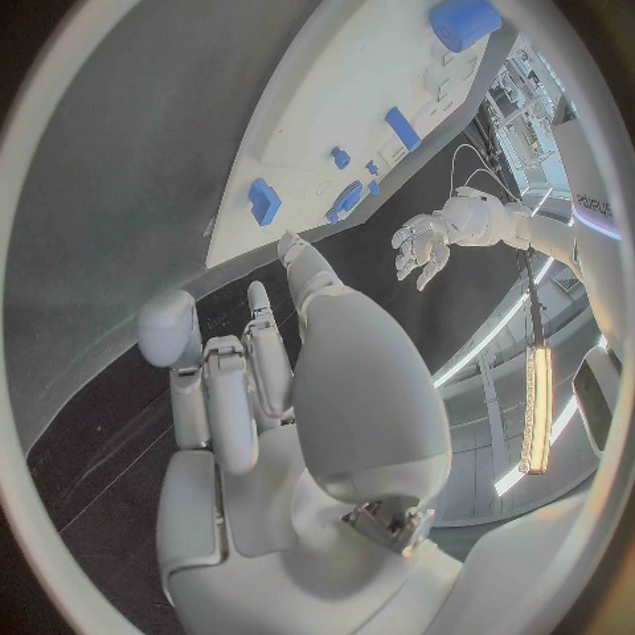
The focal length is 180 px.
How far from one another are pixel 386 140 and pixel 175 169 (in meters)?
0.25

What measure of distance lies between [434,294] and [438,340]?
0.27m

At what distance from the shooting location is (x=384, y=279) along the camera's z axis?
108.3cm

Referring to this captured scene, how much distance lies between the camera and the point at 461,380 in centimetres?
196.1

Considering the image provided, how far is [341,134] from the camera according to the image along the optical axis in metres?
0.12

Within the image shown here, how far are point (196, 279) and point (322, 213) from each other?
0.743 feet

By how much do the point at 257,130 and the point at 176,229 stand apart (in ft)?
0.26

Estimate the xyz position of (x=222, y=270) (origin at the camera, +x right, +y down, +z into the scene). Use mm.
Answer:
(-114, -48, 210)

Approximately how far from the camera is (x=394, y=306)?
43.41 inches

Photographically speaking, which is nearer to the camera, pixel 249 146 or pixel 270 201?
pixel 249 146

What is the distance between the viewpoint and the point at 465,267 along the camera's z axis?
0.93m

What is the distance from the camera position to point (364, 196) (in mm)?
404

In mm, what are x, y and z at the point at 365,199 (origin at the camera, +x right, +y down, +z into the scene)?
(154, -269, 451)

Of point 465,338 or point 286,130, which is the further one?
point 465,338

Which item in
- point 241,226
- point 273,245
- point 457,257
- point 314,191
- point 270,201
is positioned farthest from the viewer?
point 457,257

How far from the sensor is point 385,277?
1075 millimetres

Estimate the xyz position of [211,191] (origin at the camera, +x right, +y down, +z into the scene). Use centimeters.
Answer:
(-7.1, -7.1, 10.1)

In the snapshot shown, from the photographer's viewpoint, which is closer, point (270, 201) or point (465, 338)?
point (270, 201)

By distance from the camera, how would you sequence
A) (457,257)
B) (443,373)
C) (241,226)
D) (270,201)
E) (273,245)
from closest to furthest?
(270,201) < (241,226) < (273,245) < (457,257) < (443,373)

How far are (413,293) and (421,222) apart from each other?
2.844 ft

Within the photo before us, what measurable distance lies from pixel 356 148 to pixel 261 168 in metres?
0.11

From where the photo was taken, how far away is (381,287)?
3.602 feet

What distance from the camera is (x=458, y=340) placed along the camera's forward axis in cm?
103.9
